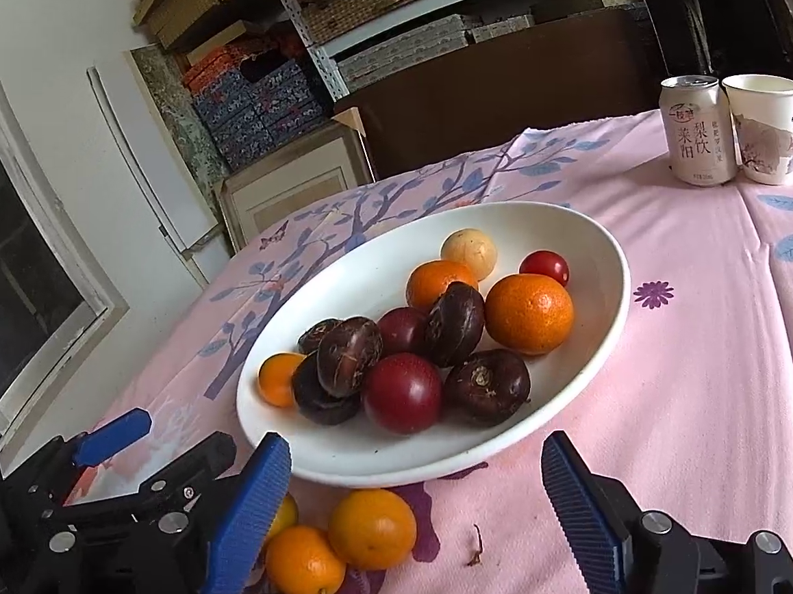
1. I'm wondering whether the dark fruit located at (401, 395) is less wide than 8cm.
Yes
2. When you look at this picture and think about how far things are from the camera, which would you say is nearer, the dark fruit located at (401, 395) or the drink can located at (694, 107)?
dark fruit
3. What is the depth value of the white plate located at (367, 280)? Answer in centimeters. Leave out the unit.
35.1
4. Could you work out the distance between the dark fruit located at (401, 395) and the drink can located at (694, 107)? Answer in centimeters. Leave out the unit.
30.9
